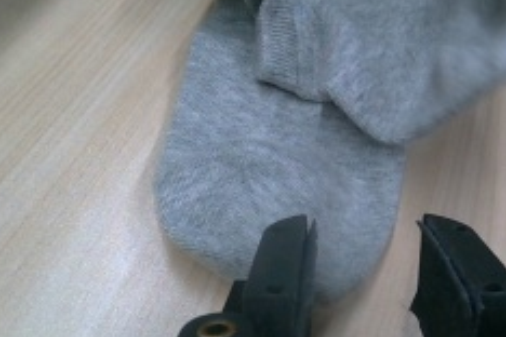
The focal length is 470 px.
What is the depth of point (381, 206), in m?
0.140
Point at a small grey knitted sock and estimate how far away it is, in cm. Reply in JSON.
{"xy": [271, 158], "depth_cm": 12.7}
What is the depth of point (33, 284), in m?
0.110
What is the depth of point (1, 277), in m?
0.109
